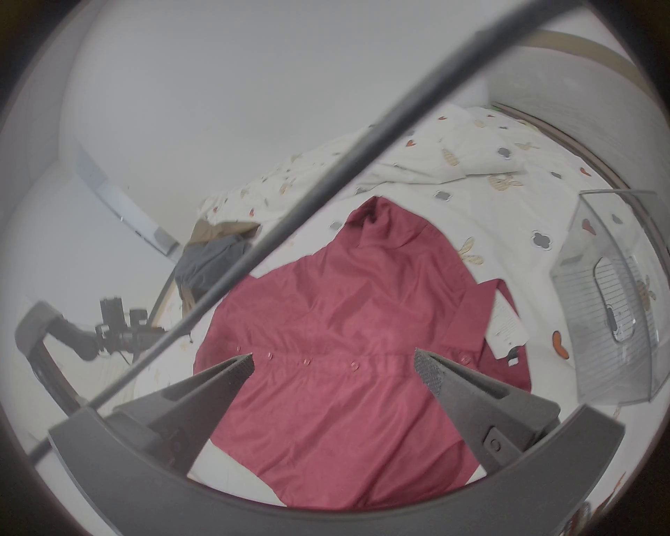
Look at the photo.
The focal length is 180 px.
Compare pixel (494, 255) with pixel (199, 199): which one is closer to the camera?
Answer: Pixel (494, 255), I think.
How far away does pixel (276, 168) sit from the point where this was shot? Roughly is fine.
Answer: Approximately 0.96 metres.
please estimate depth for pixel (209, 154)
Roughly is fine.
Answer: The camera is 0.91 metres from pixel (209, 154).
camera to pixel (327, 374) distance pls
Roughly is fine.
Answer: It's roughly 0.25 metres from the lens.
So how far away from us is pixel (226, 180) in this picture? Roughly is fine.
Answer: I'd estimate 1.08 metres.
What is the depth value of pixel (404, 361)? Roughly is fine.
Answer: Looks like 0.21 metres.
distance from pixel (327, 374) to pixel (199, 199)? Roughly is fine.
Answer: Straight line: 1.64 metres.
